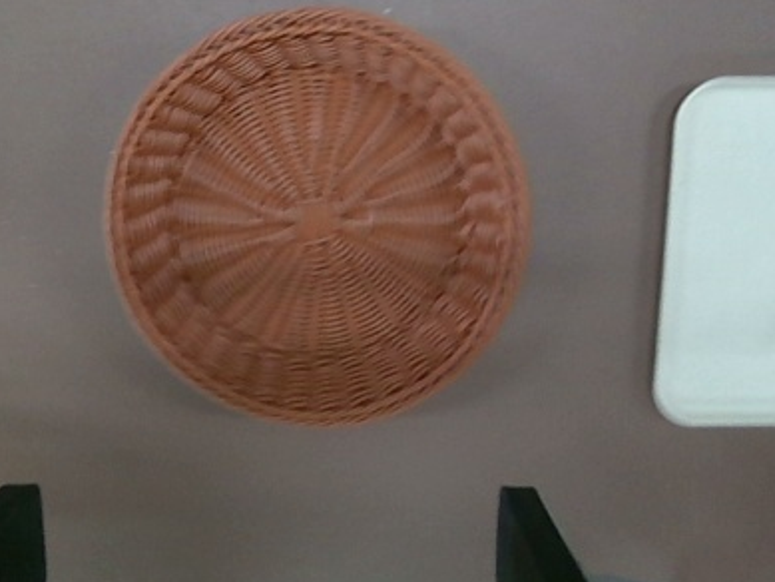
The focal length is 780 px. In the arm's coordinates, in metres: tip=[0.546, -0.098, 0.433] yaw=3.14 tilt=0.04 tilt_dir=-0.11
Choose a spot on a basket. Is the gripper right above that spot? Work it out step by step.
Basket: pixel (313, 214)
Going straight down, the gripper lands at: (336, 228)
Offset right in the image ≈ -0.016 m
Offset up in the image ≈ 0.011 m
Image right, in the arm's axes = (cos(yaw), sin(yaw)) = (cos(3.14), sin(3.14)) = (-1.000, 0.002)
Image up, in the arm's axes = (-sin(yaw), cos(yaw)) = (-0.002, -1.000)
Move = offset right × image right + offset up × image up = -0.016 × (-1.000, 0.002) + 0.011 × (-0.002, -1.000) = (0.016, -0.011) m
New position = tip + move = (0.546, -0.098) + (0.016, -0.011) = (0.562, -0.109) m
Distance to move = √(0.016² + (-0.011)²) = 0.019 m
Lined up (within 0.02 m)? 0.019 < 0.02, so yes
